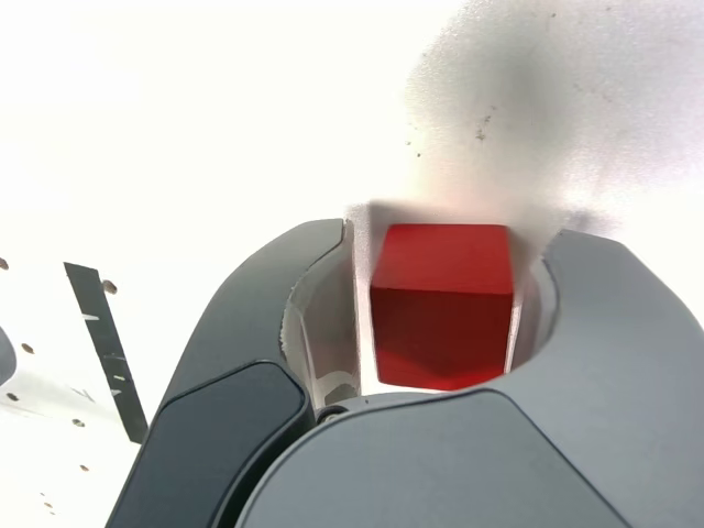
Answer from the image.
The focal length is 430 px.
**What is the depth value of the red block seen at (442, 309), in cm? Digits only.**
11.5

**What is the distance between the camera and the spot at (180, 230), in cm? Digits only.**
18.3

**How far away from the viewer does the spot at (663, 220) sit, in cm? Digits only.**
13.4

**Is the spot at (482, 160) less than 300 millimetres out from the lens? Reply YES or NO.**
YES.

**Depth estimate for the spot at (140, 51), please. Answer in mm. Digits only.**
145

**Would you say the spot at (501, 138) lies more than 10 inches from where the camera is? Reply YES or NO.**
NO.

